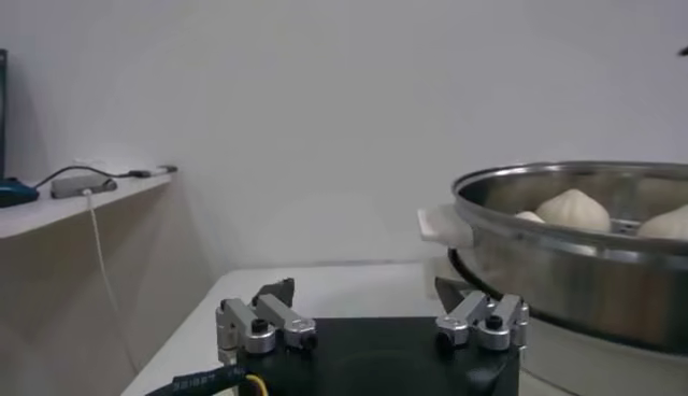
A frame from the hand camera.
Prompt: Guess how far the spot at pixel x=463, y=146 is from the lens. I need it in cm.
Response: 64.9 cm

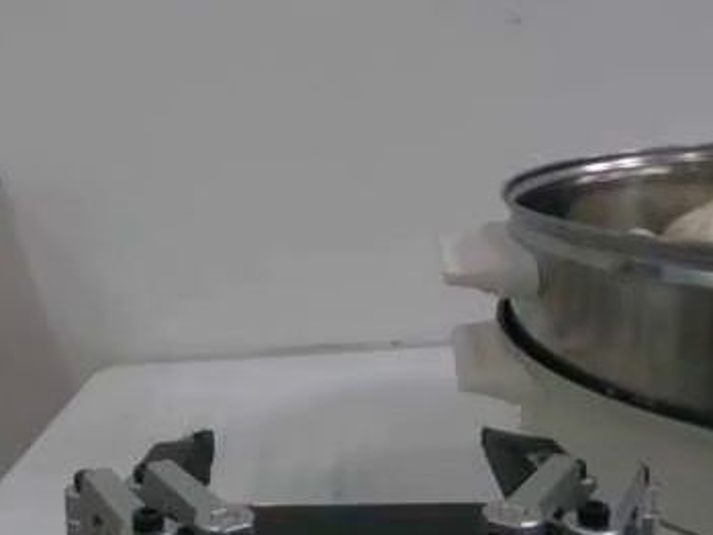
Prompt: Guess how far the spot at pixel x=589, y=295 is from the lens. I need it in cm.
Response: 29.5 cm

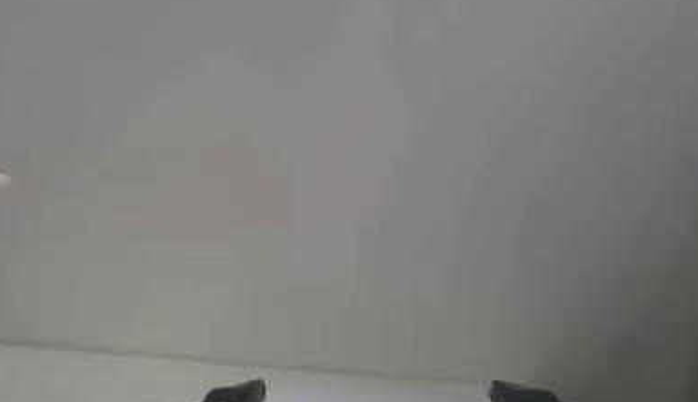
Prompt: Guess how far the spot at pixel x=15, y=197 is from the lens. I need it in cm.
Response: 62.7 cm

